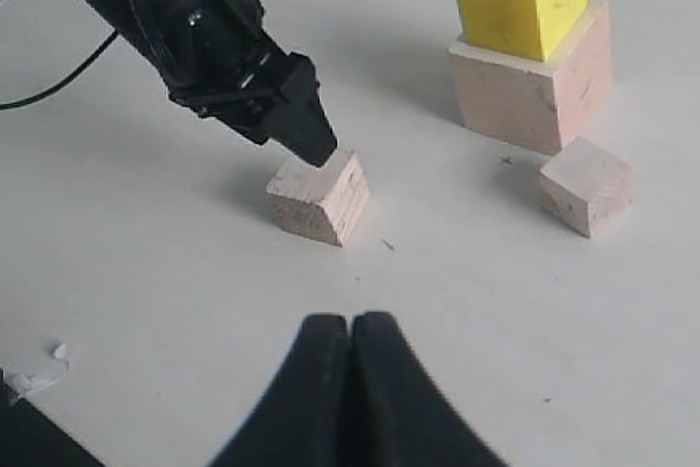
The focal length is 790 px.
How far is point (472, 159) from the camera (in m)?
0.58
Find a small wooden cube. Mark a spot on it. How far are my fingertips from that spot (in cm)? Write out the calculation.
Where the fingertips would meet: pixel (349, 374), depth ≈ 12.0 cm
Small wooden cube: pixel (318, 203), depth ≈ 52.8 cm
Forward = object depth − fingertip depth = 52.8 − 12.0 = 40.8 cm
Right of the fingertips ≈ -1.6 cm
Down from the fingertips ≈ 0.0 cm
Distance = √(forward² + right² + down²) = √(40.8² + (-1.6)² + 0.0²) = 40.8 cm
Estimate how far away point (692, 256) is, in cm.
47.7
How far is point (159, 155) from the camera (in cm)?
68.5
